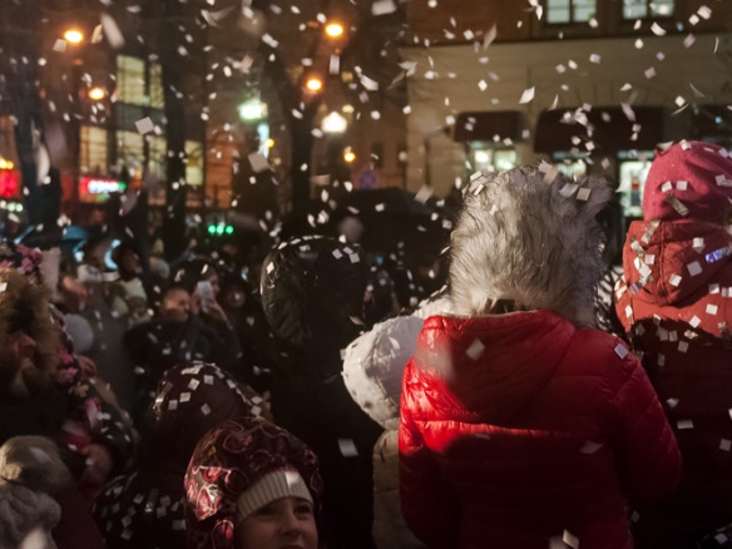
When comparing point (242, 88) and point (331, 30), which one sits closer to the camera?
point (331, 30)

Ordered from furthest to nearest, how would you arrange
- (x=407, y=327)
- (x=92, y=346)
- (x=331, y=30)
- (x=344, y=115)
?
(x=344, y=115) → (x=331, y=30) → (x=92, y=346) → (x=407, y=327)

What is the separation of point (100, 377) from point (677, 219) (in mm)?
3918

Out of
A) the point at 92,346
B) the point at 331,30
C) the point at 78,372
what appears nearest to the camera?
the point at 78,372

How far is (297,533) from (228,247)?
10.8 metres

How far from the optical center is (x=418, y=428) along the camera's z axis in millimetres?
2782

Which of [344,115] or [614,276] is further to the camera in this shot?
[344,115]

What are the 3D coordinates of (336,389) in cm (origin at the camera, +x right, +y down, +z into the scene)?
(-10, 39, 361)

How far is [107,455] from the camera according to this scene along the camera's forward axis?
150 inches

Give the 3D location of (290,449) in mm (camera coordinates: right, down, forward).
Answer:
(-201, 462, 2793)

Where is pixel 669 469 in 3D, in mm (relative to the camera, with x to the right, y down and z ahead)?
(758, 486, 2669)

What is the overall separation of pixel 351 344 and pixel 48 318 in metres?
1.11

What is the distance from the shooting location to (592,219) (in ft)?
9.01

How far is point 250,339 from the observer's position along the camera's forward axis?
673 cm

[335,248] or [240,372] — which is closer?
[335,248]

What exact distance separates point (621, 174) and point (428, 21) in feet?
17.6

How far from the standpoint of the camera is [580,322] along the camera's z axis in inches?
107

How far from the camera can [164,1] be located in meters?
20.0

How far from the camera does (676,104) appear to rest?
68.0 feet

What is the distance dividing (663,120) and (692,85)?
2.81ft

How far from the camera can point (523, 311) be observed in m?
2.63

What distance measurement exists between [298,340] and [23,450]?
52.7 inches

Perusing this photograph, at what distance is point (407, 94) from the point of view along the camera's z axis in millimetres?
23961
